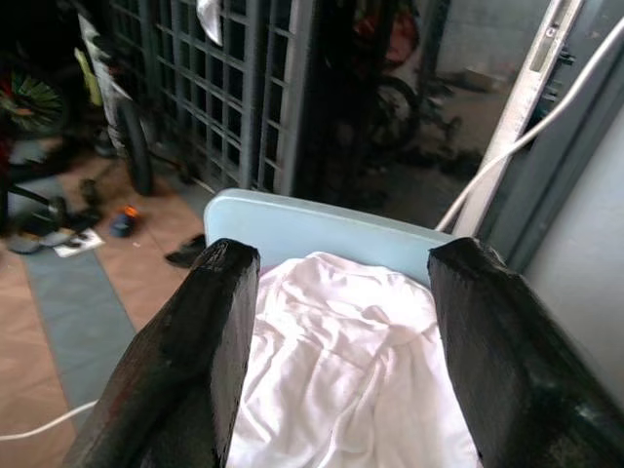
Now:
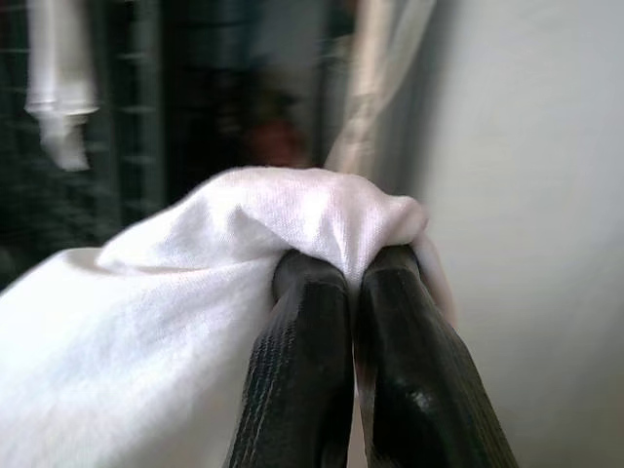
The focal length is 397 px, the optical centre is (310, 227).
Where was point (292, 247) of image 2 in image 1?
moved
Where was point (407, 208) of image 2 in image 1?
moved
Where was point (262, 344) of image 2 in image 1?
on the gripper
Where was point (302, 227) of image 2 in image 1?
moved
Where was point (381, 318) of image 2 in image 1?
on the gripper
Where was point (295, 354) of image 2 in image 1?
on the gripper
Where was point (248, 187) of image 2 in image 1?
moved
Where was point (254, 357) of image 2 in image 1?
on the gripper
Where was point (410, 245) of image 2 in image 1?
on the gripper
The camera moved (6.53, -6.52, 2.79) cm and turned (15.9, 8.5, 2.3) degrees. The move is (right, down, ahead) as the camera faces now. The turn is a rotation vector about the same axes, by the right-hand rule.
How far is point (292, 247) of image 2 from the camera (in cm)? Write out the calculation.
Match in image 1: it moved, so can't triangulate
Depth ≈ 8.8 cm
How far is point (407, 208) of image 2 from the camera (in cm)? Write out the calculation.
Match in image 1: it moved, so can't triangulate
Depth ≈ 9.2 cm
